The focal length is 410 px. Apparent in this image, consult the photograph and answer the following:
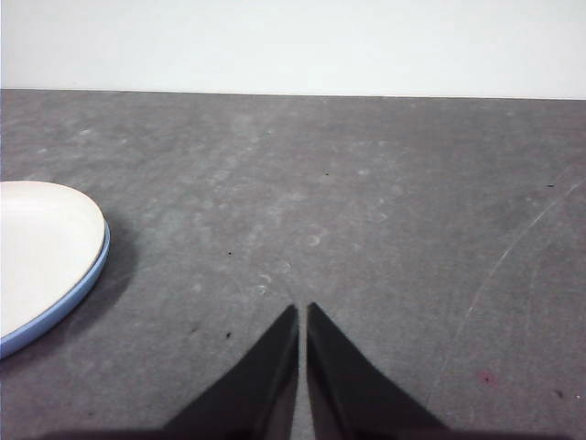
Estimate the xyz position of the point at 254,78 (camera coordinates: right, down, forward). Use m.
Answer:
(-0.080, -0.242, 0.714)

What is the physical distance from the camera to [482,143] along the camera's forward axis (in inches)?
20.40

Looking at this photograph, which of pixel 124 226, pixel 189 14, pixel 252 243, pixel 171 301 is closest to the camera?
pixel 171 301

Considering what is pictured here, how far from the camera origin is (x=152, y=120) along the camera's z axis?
63.3 cm

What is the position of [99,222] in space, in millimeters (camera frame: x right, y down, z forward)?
(-164, 3, 338)

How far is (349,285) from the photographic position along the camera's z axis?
12.18 inches

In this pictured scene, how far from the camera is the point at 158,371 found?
0.823ft

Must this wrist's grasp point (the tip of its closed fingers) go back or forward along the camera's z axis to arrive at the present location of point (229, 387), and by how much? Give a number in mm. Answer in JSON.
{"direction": "back", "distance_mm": 45}

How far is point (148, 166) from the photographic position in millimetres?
498

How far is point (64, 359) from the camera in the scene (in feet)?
0.86

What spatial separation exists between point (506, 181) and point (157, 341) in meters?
0.37

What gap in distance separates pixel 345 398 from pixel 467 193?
1.253 ft

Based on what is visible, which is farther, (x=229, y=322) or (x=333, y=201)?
(x=333, y=201)

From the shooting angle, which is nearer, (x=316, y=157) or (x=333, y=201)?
(x=333, y=201)

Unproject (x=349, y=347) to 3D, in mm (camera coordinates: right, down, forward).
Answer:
(11, 29, 94)

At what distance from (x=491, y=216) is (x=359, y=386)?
13.56 inches

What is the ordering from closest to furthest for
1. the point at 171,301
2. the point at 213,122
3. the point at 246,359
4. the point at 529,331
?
the point at 246,359
the point at 529,331
the point at 171,301
the point at 213,122

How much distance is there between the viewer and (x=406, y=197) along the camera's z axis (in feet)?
1.36

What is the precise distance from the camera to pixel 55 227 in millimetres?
365

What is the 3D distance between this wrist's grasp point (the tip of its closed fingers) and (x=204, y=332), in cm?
17.1

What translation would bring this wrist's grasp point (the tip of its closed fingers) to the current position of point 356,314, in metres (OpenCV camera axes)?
(0.038, 0.036, 0.160)

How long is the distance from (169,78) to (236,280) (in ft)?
1.81

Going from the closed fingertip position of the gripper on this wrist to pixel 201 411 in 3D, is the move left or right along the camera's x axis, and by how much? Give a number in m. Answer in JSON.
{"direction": "left", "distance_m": 0.018}

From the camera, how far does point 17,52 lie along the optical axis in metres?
0.77

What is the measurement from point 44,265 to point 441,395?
0.30 m

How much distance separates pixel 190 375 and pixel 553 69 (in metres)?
0.67
